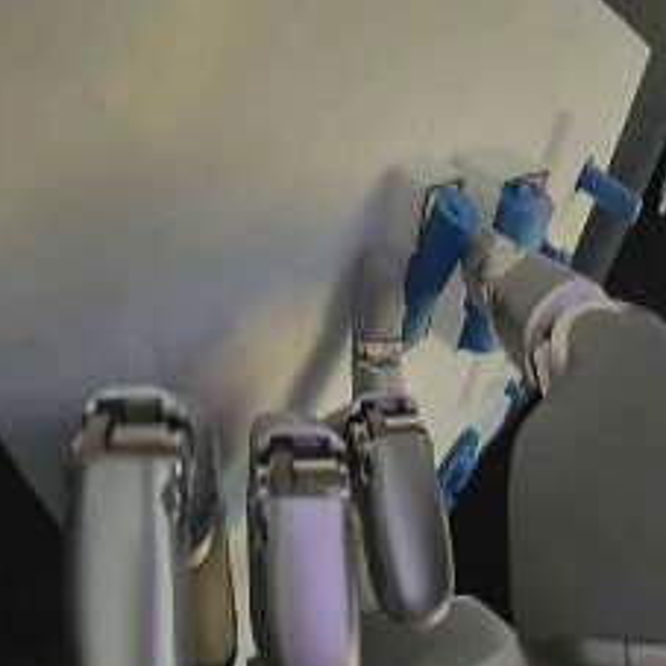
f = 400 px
real distance the surface at column 465, row 183 to the surface at column 617, row 203 (meters)	0.151
nearest pick (the surface at column 473, row 377, the surface at column 465, row 183)	surface at column 465, row 183
viewer distance to the surface at column 465, row 338 (meters)	0.165
Distance (the surface at column 418, row 68, the surface at column 473, row 377) (meters)	0.203
measured depth of the surface at column 617, row 203 (meters)	0.195
distance between the surface at column 171, row 353 and the surface at column 456, row 450 (meters)	0.283
the surface at column 456, row 450 depth estimate (meters)	0.326
